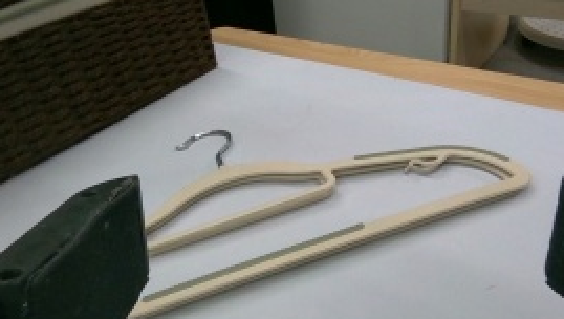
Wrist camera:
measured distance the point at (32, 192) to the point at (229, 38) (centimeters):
40.1
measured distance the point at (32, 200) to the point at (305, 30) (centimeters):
153.8
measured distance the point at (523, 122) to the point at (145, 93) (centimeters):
39.2
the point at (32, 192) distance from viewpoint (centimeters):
42.4
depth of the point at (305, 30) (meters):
1.814
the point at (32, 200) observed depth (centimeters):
41.1
